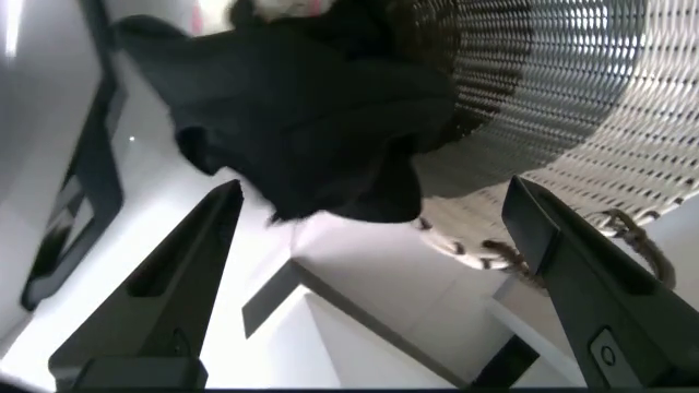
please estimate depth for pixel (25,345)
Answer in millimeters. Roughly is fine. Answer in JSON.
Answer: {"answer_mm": 614}
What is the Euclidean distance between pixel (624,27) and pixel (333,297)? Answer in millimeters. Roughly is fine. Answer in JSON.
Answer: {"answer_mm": 657}
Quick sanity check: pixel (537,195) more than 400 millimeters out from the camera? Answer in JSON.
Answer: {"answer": false}
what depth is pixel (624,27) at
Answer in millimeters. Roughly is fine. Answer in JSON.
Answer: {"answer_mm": 437}
